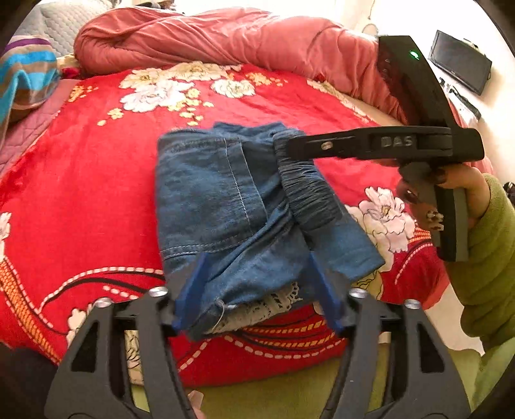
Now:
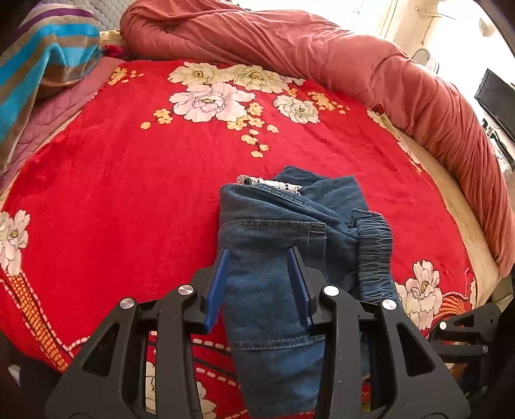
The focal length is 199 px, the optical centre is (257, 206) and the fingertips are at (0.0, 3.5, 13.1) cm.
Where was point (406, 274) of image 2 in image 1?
[357, 197]
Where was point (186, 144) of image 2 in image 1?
[134, 129]
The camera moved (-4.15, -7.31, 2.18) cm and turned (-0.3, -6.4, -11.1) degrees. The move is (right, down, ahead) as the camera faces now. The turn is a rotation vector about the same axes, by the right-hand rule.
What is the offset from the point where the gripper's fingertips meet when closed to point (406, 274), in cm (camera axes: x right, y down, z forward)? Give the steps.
In image 1: (357, 197)
Lens distortion: too large to triangulate
Depth ≈ 19.5 cm
Right of the camera ≈ 19.6 cm
Down from the camera ≈ 8.9 cm
From the fingertips = (right, down, depth) - fingertips = (19.6, 8.9, 19.5) - (0.0, 3.5, 13.1) = (19.6, 5.4, 6.4) cm
Would closing now pinch that exact spot? no
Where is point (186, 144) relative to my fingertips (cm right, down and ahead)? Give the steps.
In image 1: (134, 129)
Lens distortion: too large to triangulate
Depth ≈ 25.0 cm
Right of the camera ≈ -9.6 cm
Down from the camera ≈ -8.4 cm
From the fingertips = (right, down, depth) - fingertips = (-9.6, -8.4, 25.0) - (0.0, 3.5, 13.1) = (-9.6, -11.9, 11.9) cm
Would closing now pinch that exact spot? no
